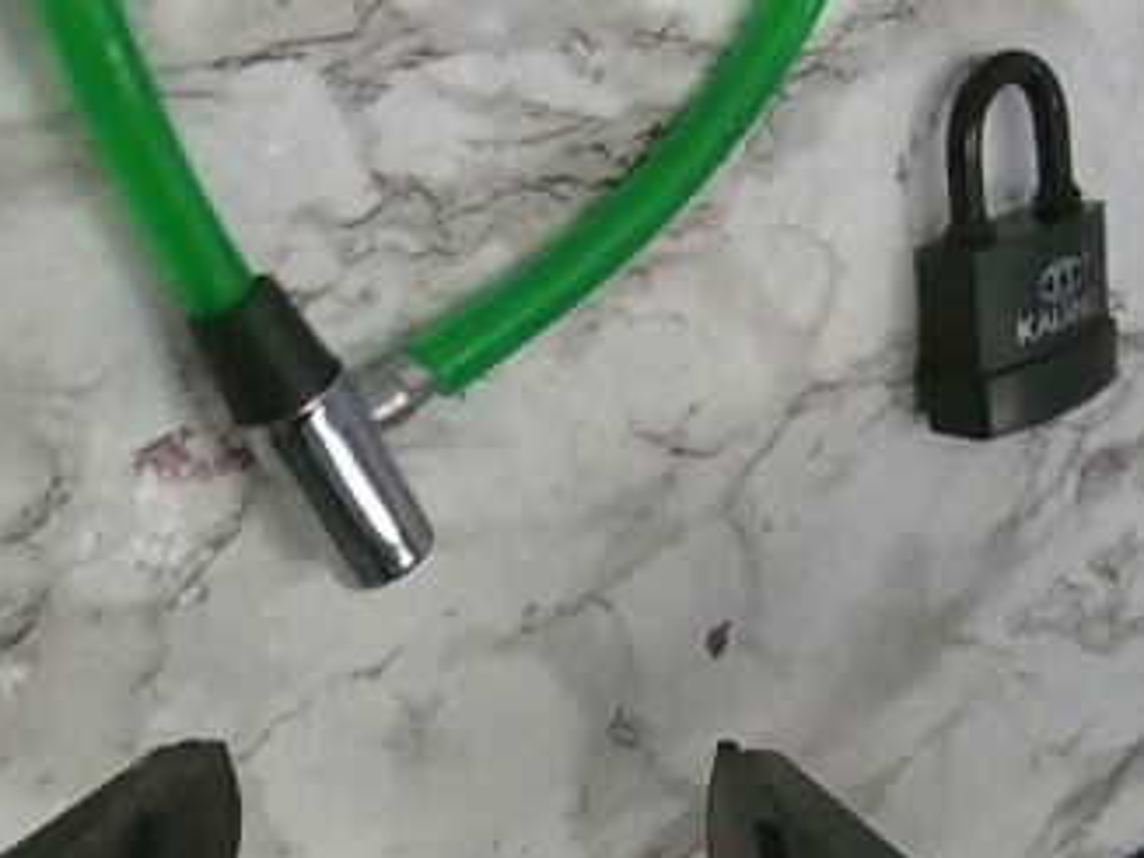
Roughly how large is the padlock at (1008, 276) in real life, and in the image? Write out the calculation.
Actual size ≈ 8.8 cm
Opposite edges: (992, 59), (1020, 429)
Size in pixels = √((1020 - 992)² + (429 - 59)²) = 371 px
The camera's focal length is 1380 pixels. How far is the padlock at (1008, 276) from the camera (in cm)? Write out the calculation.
Distance = focal length × actual size / size in pixels = 1380 × 8.8 / 371 = 32.7 cm
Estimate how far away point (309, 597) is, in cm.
27.0
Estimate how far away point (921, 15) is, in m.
0.320
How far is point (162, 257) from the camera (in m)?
0.223
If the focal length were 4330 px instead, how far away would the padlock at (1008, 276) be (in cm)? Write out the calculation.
Distance = focal length × actual size / size in pixels = 4330 × 8.8 / 371 = 102.7 cm
